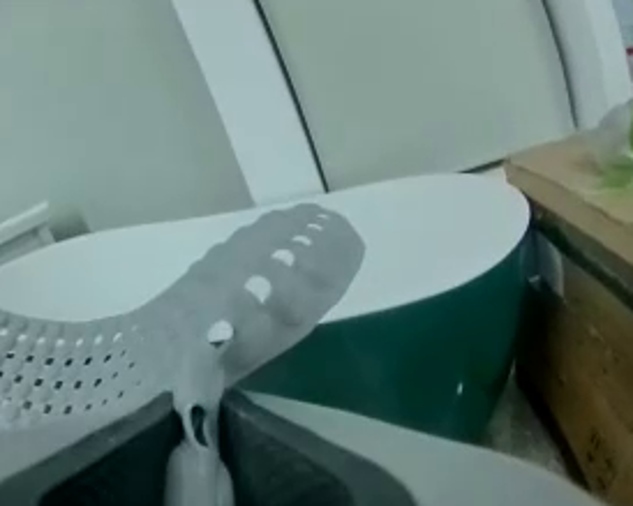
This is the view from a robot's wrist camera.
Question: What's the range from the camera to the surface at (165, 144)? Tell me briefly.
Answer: 43.5 inches or so.

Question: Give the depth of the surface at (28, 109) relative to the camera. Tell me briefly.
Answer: 41.2 inches, roughly.

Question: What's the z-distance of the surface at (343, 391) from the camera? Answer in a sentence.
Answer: It's about 18.7 inches away.

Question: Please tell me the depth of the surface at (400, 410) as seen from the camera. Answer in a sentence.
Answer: Its depth is about 20.2 inches.

